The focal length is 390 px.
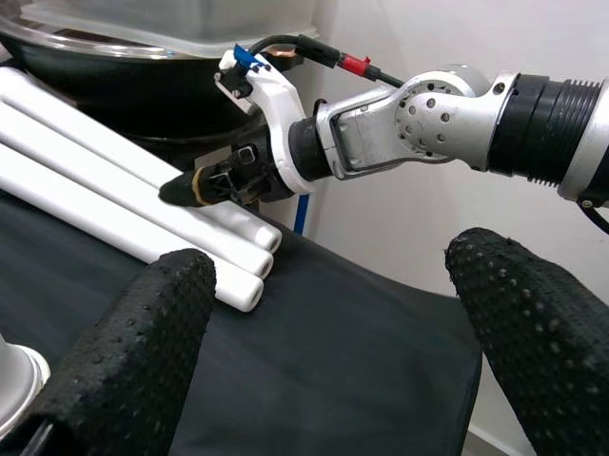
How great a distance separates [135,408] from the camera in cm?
6.0

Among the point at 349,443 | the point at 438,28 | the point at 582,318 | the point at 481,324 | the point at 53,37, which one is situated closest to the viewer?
the point at 582,318

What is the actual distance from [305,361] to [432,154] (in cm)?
15.2

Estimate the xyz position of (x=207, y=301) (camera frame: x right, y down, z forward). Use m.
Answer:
(-0.024, 0.018, 0.092)

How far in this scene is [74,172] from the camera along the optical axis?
12.42 inches

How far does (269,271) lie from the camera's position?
30.3 cm

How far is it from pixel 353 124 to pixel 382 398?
0.565 feet

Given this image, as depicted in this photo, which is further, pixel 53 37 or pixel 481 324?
pixel 53 37

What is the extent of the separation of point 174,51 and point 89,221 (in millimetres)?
223

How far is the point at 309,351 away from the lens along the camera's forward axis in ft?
0.837

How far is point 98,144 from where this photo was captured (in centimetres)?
35.2

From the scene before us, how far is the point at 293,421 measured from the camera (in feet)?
0.709

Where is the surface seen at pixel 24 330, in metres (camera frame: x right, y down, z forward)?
(-0.169, 0.061, 0.230)

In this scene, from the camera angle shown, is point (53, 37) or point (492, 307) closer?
point (492, 307)

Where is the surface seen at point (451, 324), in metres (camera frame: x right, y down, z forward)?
(0.110, 0.075, 0.298)

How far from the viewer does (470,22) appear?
22.56 inches

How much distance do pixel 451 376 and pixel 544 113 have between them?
6.76 inches

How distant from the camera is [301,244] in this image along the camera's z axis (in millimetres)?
349

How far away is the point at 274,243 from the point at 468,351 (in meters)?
0.166

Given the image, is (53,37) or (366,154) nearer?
(366,154)

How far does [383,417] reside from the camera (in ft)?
0.745

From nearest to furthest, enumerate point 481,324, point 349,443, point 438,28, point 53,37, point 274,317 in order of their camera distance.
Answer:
point 481,324, point 349,443, point 274,317, point 53,37, point 438,28
